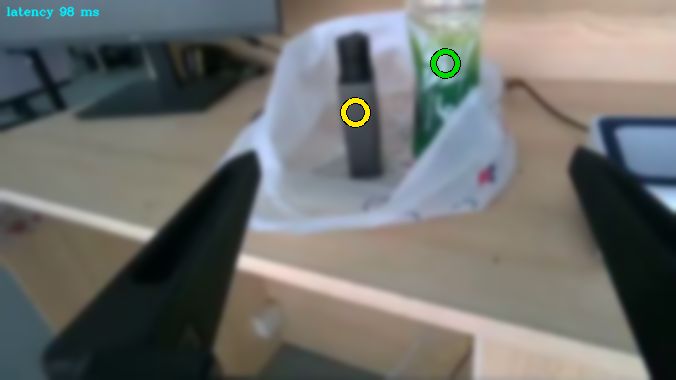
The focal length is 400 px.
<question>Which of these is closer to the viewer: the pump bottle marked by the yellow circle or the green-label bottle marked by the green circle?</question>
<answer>The green-label bottle is the nearer one.</answer>
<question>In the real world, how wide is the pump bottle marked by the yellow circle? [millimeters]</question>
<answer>Approximately 37 mm.</answer>
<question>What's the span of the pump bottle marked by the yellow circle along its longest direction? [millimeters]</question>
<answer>Approximately 147 mm.</answer>
